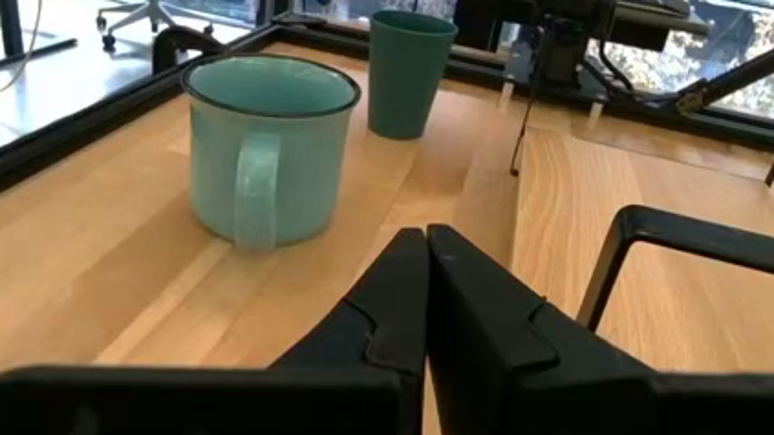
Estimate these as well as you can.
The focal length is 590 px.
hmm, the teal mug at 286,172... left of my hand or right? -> Left.
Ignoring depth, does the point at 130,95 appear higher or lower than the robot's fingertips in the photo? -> Higher.
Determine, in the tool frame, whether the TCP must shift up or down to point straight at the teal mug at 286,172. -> Down.
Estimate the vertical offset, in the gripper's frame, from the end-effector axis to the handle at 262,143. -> Down: 0.05m.
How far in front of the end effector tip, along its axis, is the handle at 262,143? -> About 0.22m.
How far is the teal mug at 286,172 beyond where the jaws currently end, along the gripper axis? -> About 0.23m.
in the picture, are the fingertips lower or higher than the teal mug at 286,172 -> Lower.
